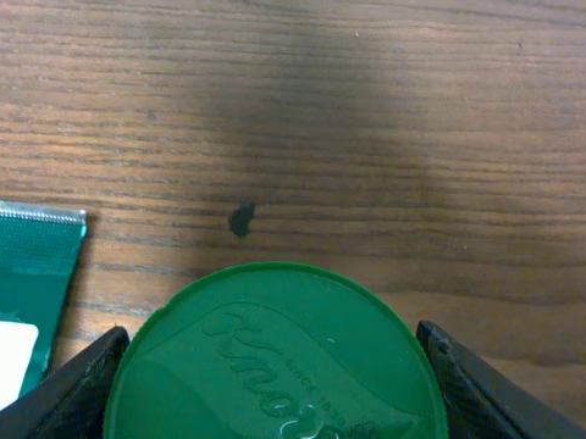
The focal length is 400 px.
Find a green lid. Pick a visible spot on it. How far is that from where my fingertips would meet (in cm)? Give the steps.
Where the fingertips would meet: pixel (266, 363), depth ~ 9.5 cm
Green lid: pixel (275, 355), depth ~ 7.9 cm
Ahead = object depth - fingertip depth = 7.9 - 9.5 = -1.6 cm
Right of the fingertips ~ 0.2 cm
Down from the fingertips ~ -0.7 cm
Distance = sqrt(ahead**2 + right**2 + down**2) = sqrt((-1.6)**2 + 0.2**2 + (-0.7)**2) = 1.8 cm
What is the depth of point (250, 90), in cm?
18.7
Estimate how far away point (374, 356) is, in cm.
8.0
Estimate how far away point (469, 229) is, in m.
0.181
